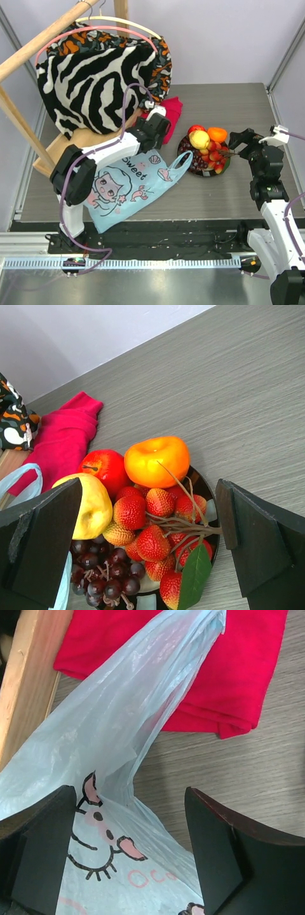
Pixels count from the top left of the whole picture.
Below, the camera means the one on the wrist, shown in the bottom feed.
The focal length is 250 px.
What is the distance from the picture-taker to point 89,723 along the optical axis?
0.16m

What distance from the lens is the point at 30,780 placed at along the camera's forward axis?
6.25 inches

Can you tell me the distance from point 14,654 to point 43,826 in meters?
0.16

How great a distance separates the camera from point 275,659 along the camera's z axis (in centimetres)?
19.6

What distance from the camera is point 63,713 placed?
0.512ft

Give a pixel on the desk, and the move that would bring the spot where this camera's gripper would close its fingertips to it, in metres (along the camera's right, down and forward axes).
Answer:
(287,769), offset (0.124, -0.014, 0.062)

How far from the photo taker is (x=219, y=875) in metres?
0.09

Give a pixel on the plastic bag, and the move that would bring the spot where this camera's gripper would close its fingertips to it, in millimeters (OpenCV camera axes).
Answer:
(115,724), offset (-12, -45, 19)

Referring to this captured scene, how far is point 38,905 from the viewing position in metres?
0.09

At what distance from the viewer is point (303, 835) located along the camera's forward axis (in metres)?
0.21

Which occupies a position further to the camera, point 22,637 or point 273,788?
point 273,788

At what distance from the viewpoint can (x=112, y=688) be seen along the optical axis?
16.0 cm

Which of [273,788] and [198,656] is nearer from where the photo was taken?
[198,656]

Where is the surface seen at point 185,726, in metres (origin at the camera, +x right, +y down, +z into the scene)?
(0.027, -0.031, 0.213)

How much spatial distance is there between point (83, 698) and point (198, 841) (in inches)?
4.29

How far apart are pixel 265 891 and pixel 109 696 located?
13.5 centimetres

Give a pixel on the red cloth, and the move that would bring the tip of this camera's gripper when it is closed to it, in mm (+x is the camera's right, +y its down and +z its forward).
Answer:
(237, 673), offset (78, -87, 46)

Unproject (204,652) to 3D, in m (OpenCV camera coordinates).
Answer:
(0.039, -0.082, 0.189)

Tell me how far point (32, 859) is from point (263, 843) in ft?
0.24

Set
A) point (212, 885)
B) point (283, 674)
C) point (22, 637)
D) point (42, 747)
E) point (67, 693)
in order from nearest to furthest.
point (212, 885) → point (42, 747) → point (22, 637) → point (283, 674) → point (67, 693)
